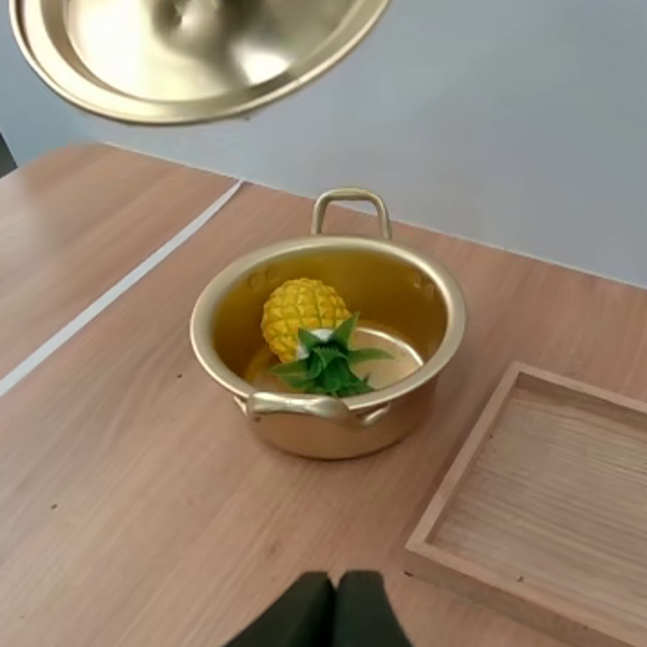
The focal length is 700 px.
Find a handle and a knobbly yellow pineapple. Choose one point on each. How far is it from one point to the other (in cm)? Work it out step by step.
Handle: at (347, 194), depth ≈ 47.9 cm
Knobbly yellow pineapple: at (302, 302), depth ≈ 44.8 cm
Difference across the image ≈ 8.3 cm
Depth difference = 47.9 - 44.8 = 3.1 cm
Distance = √(difference across the image² + depth difference²) = √(8.3² + 3.1²) = 8.9 cm
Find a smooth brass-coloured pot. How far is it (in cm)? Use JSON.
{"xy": [407, 299], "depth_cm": 48.2}
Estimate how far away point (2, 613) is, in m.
0.368
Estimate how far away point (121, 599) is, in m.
0.374
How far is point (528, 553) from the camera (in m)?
0.384
